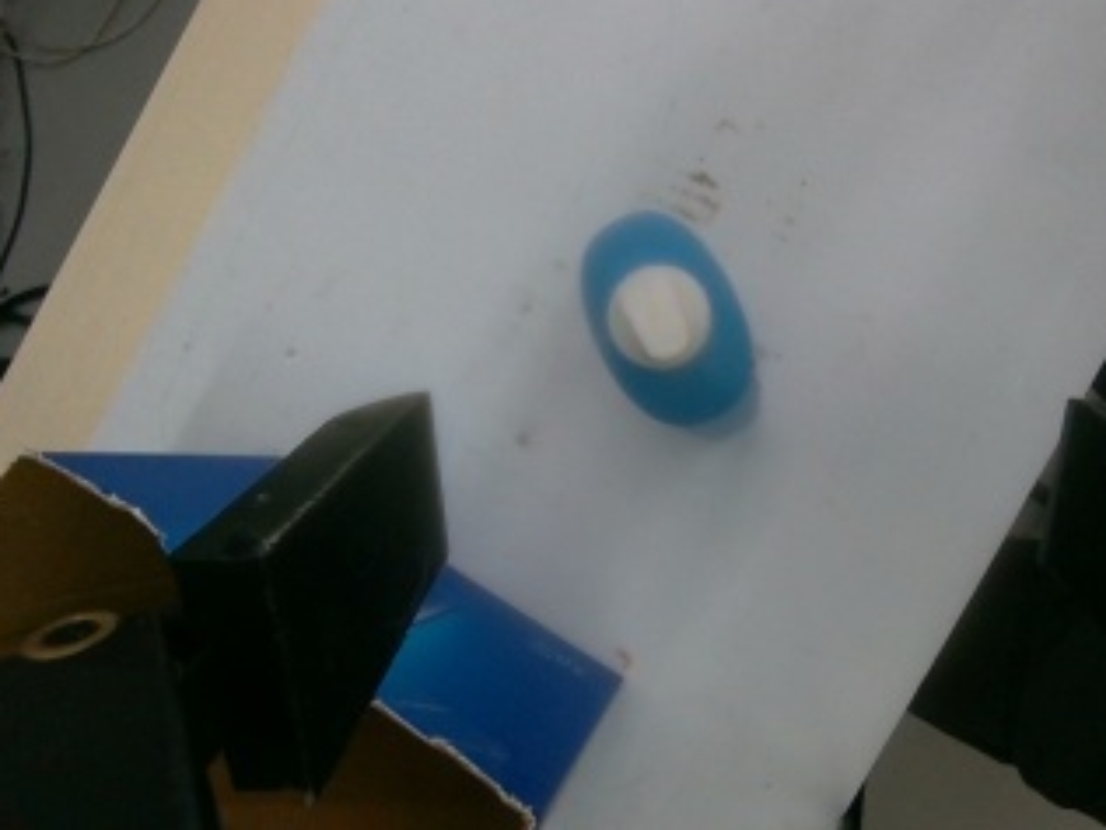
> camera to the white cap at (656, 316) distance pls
0.233 metres
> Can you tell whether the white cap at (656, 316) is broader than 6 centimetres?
no
